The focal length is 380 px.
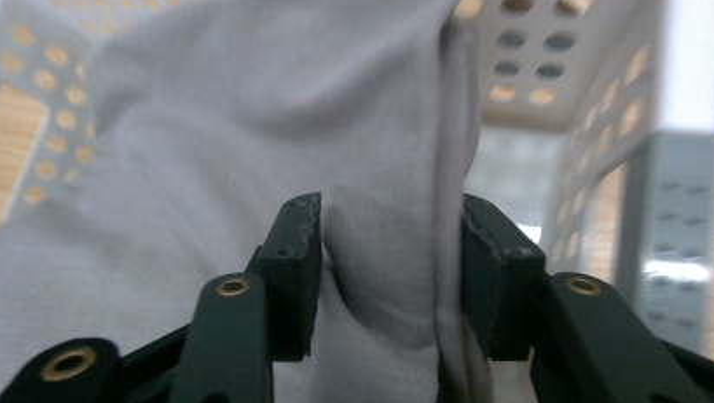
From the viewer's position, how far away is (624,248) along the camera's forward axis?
8.3 centimetres

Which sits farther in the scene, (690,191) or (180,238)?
(180,238)

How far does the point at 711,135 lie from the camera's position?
0.242 feet

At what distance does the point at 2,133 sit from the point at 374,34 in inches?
11.47

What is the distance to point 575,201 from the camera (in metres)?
0.126

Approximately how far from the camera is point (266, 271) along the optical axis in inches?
2.86

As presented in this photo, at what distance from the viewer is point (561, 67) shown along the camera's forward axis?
0.124m

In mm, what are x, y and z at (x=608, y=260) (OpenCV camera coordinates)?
(91, 22, 138)

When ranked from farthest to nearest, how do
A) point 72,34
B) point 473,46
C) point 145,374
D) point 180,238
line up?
point 72,34
point 180,238
point 473,46
point 145,374

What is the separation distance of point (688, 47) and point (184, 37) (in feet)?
0.572

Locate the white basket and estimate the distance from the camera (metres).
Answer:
(542, 44), 0.118 metres

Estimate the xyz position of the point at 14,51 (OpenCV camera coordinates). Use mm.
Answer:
(-159, -70, 173)

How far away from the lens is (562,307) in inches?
2.50

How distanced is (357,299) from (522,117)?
0.105 meters

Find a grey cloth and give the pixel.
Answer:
[247, 122]

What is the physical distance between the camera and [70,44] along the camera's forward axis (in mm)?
190

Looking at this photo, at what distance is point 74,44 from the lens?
0.191m

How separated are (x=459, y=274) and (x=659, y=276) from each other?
3.9cm

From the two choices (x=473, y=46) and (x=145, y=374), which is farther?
(x=473, y=46)
